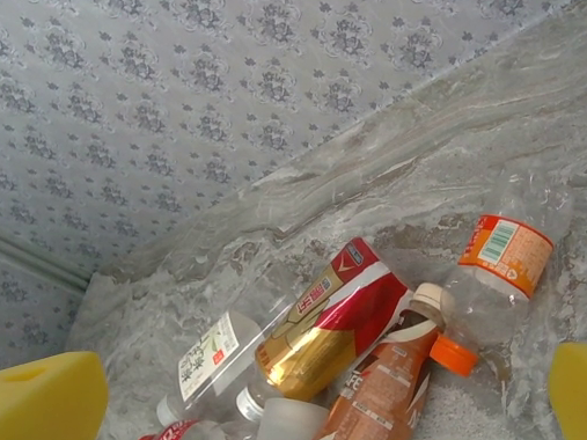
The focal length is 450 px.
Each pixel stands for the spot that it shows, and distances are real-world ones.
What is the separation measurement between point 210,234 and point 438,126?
0.37 metres

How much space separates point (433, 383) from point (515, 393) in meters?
0.06

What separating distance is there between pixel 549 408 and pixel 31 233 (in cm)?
86.0

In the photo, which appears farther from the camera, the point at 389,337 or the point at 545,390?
the point at 389,337

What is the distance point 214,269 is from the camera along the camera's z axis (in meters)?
0.63

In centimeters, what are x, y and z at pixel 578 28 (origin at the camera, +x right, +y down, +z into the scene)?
(29.0, -19.5, 43.0)

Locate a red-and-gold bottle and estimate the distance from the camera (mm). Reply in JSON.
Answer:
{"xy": [338, 315], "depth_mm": 363}

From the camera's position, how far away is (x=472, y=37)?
517 mm

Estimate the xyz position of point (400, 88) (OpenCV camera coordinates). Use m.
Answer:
(0.139, -0.171, 0.575)

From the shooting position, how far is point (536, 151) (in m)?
0.39

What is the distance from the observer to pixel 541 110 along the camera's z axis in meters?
0.41

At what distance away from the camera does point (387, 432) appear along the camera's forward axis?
30.3cm

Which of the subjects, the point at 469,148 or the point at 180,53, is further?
the point at 180,53

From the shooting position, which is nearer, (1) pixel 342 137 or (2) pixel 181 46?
(2) pixel 181 46

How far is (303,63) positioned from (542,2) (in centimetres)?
28.3

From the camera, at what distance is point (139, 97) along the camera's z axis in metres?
0.61

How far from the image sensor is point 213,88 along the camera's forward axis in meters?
0.59

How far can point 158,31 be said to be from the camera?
21.04 inches

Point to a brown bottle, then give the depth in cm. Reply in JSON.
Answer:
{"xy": [384, 395], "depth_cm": 31.2}
